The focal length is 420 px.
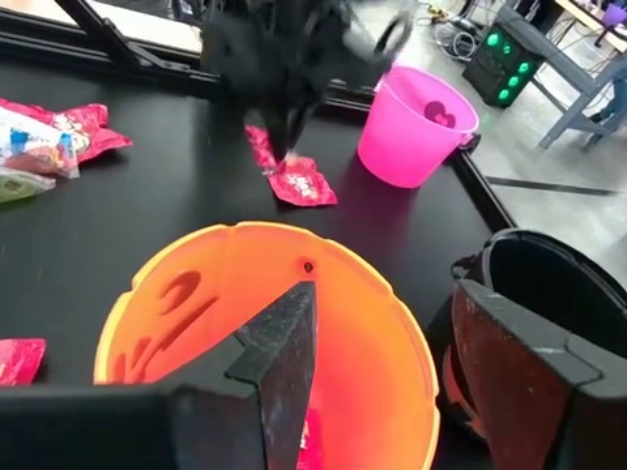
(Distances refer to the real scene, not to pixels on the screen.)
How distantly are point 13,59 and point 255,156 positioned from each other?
285 mm

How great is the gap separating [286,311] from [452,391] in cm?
31.5

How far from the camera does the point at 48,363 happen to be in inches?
12.11

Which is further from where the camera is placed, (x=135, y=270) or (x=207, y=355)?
(x=135, y=270)

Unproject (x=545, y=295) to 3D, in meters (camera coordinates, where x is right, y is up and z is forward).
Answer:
(0.238, -0.062, 0.419)

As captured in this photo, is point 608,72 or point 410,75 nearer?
point 410,75

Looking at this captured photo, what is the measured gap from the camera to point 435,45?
147.52 inches

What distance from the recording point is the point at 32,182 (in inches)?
15.02

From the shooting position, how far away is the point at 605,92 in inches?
124.78

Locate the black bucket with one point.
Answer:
(555,313)

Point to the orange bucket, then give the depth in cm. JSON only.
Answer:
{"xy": [234, 278], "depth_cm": 29.9}

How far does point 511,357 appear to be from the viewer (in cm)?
7.5

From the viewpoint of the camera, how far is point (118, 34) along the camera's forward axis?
20.26 inches

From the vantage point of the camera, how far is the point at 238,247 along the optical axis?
0.278 meters

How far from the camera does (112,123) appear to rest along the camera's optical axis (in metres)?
0.490

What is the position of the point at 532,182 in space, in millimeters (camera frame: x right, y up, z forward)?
(1435, 347, 2687)

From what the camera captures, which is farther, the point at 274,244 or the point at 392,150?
the point at 392,150

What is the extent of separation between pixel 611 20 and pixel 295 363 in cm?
356.6

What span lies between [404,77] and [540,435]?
1.960 ft
